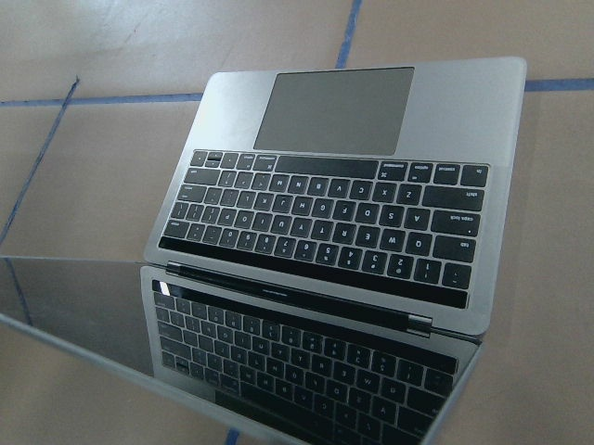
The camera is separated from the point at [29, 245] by 504 millimeters.
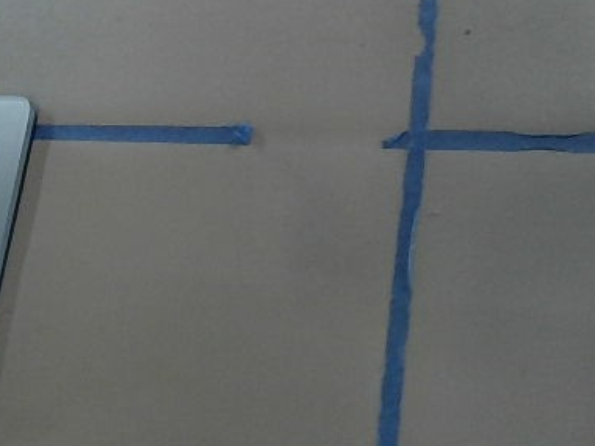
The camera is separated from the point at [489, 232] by 339 millimeters.
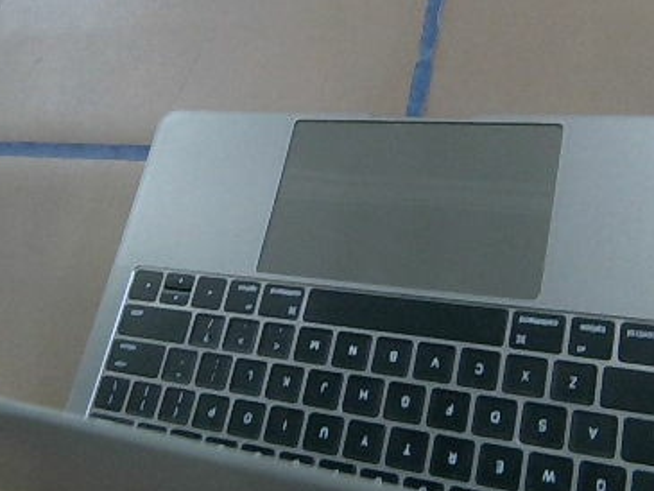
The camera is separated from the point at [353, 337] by 372 millimeters.
